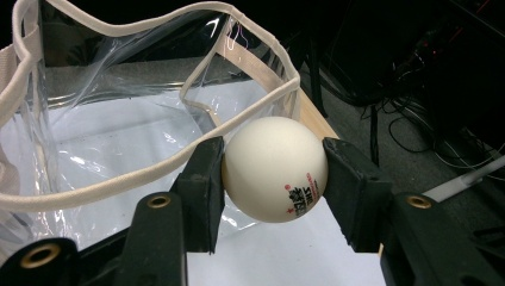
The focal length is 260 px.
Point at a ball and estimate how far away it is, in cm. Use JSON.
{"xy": [274, 167], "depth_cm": 8.2}
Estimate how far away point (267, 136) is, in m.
0.087
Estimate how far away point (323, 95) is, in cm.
154.2
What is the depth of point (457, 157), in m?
1.431
